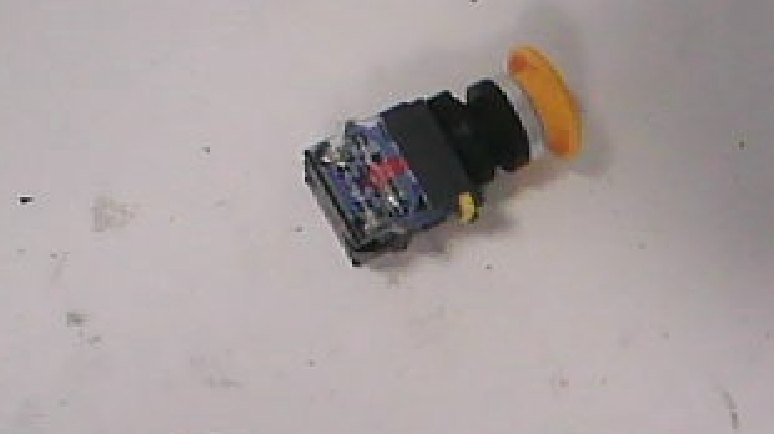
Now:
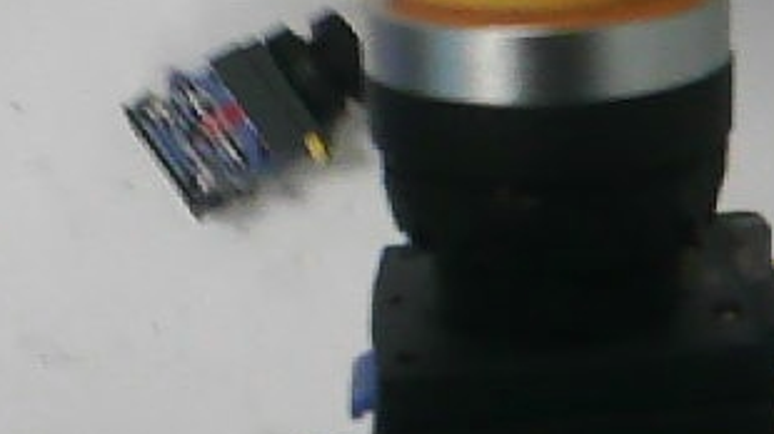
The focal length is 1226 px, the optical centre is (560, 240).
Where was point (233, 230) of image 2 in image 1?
[385, 279]
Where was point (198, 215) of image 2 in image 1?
[356, 263]
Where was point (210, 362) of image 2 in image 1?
[356, 394]
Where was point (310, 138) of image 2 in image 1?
[464, 197]
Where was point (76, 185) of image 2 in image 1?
[252, 224]
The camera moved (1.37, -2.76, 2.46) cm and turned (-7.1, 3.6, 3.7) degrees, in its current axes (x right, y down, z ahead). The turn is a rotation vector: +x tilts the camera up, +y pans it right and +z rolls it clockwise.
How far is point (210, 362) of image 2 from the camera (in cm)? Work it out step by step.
Same point in image 1: (356, 394)
Lens distortion: small
Without the rotation = (356, 394) rotated by (7.1, -3.6, -3.7) degrees = (284, 258)
Disparity in y = 258 - 362 = -104 px
Pixels from centre = 258 - 240 = 18 px
Depth = (focal length * move down - pixels from centre * move ahead) / disparity = (1226 * (-2.76) - 18 * 2.46) / (-104) = (-3383.76 - 44.28) / (-104) = -3428.04 / (-104) = 33.0 cm
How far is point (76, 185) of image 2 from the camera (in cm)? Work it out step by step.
Same point in image 1: (252, 224)
Lens distortion: small
Without the rotation = (252, 224) rotated by (7.1, -3.6, -3.7) degrees = (160, 92)
Disparity in y = 92 - 185 = -93 px
Pixels from centre = 92 - 240 = -148 px
Depth = (focal length * move down - pixels from centre * move ahead) / disparity = (1226 * (-2.76) - (-148) * 2.46) / (-93) = (-3383.76 - (-364.08)) / (-93) = -3019.68 / (-93) = 32.5 cm
